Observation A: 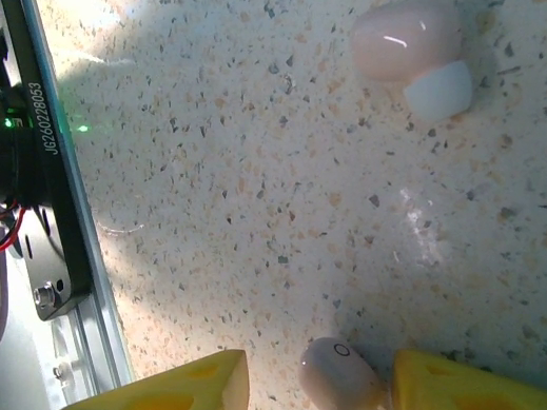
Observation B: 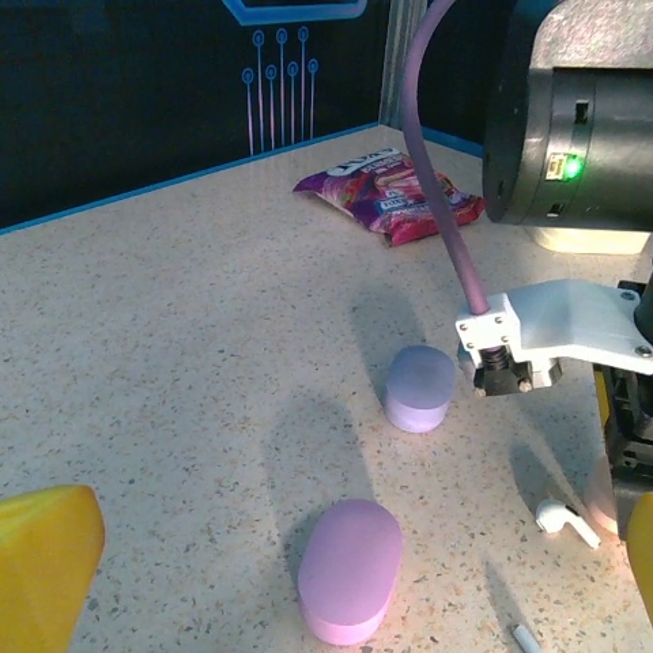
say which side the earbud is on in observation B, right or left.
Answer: Right.
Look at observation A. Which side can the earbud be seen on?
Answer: Right.
